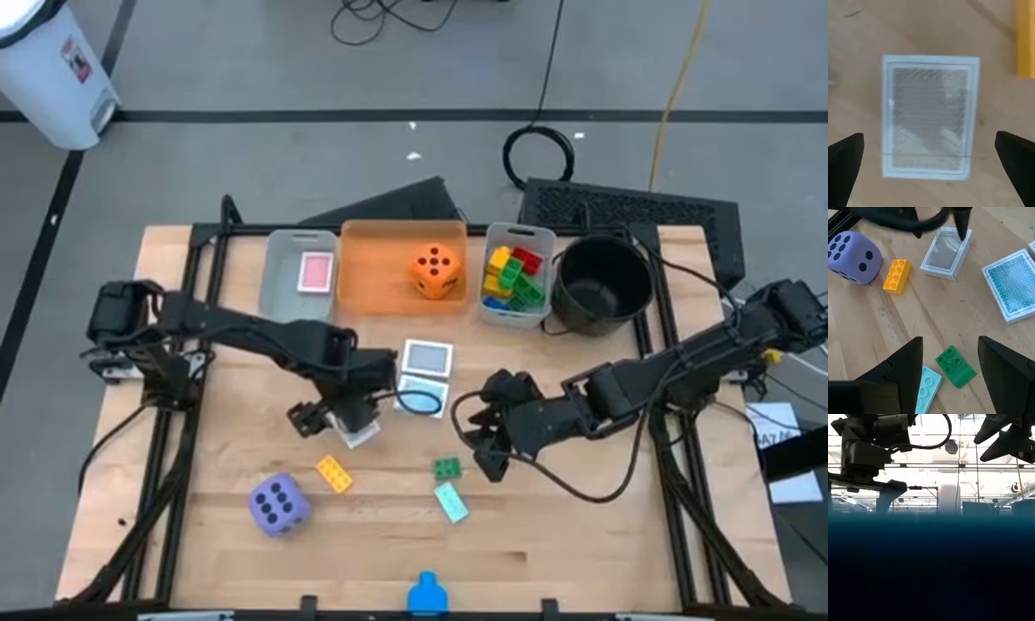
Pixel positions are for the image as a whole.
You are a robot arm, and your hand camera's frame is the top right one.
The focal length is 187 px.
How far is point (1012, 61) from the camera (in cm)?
14.3
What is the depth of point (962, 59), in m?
0.143
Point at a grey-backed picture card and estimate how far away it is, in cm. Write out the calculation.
Pixel: (931, 117)
Opposite edges: (881, 116), (976, 118)
Apparent size = sqrt((976 - 881)^2 + (118 - 116)^2) = 95 px
Real size: about 7.6 cm
Distance = focal length * real size / apparent size = 187 * 7.6 / 95 = 15.0 cm
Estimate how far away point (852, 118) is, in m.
0.151
